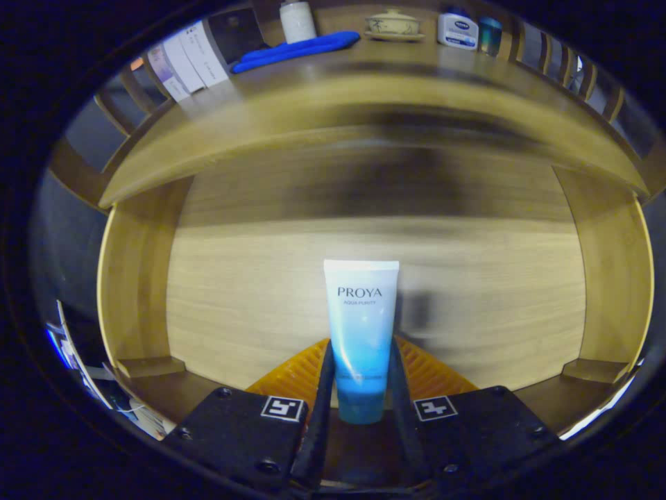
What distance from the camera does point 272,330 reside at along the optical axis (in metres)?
0.172

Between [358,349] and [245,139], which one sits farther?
[358,349]

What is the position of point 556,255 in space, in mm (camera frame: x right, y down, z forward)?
(218, 5, 136)

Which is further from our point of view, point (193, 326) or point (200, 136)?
point (193, 326)

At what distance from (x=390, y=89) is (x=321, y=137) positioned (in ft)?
0.187

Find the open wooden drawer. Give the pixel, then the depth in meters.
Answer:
(286, 287), 0.181 meters

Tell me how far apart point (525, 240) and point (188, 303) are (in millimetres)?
349

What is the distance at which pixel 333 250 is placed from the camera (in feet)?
0.598

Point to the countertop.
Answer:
(359, 90)

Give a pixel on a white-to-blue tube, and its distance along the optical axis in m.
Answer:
[361,333], 0.110 m

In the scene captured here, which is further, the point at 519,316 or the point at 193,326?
the point at 193,326

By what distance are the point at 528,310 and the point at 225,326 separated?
27.9 cm

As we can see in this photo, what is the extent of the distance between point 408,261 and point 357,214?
63 mm

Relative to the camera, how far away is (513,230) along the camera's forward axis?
0.507 ft

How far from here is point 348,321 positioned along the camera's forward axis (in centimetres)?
11.1

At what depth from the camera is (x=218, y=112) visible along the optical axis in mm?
110

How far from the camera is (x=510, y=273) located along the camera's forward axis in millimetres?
145

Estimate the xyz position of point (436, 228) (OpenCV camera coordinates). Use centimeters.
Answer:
(8.5, -2.1, 17.0)

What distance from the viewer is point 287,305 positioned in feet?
0.579

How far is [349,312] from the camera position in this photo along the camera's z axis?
11.1cm
